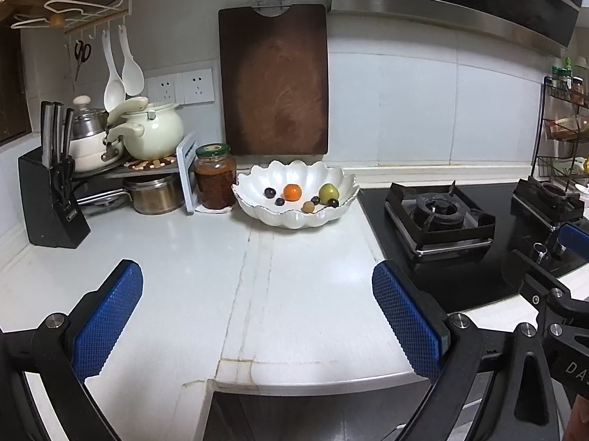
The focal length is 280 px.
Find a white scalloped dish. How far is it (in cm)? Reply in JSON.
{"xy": [251, 186], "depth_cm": 68.9}
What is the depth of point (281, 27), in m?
0.601
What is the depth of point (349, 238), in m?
0.525
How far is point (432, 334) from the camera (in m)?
0.062
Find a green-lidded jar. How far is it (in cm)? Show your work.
Position in the image: (215, 167)
Edges: (195, 176), (236, 176)
Size in the image = 236 − 195 = 41 px
True size ≈ 9.5 cm
Distance = focal length × true size / size in the image = 280 × 9.5 / 41 = 64.9 cm
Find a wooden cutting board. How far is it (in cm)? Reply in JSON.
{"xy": [274, 61], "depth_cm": 63.8}
